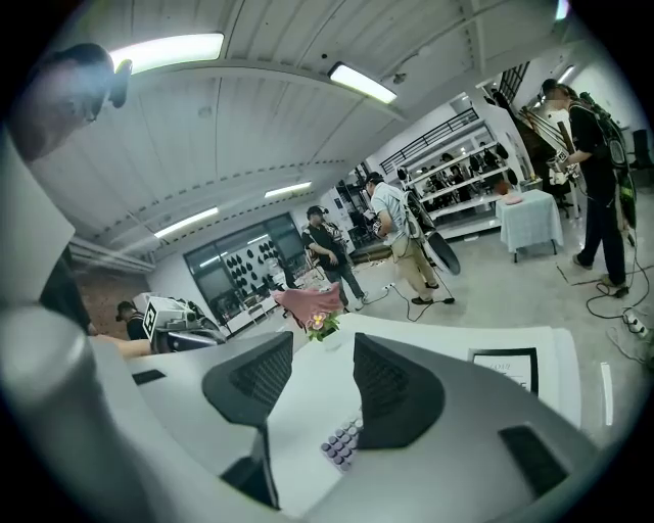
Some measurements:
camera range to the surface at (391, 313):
1.76 meters
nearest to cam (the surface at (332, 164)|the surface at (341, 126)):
the surface at (341, 126)
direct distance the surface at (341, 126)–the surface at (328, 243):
2.32 meters
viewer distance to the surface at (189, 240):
3.34 meters
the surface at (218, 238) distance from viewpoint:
3.85 meters
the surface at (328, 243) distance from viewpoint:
2.15 meters
